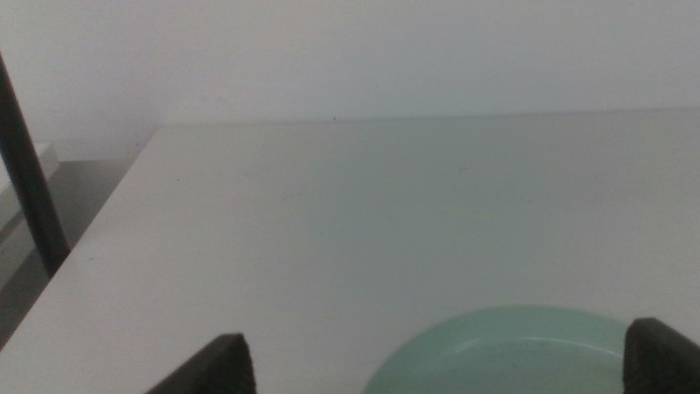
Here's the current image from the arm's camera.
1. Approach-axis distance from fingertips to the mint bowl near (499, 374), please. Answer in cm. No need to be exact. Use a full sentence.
The forward distance from the fingertips along the gripper's pointing direction to the mint bowl near (499, 374) is 17 centimetres.
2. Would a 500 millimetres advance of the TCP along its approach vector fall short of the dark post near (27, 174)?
No
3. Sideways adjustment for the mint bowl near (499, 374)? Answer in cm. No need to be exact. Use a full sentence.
The side offset from the fingertips to the mint bowl near (499, 374) works out to 4 centimetres to the right.
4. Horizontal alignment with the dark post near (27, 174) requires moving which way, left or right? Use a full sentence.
The dark post near (27, 174) is positioned to the gripper's left.
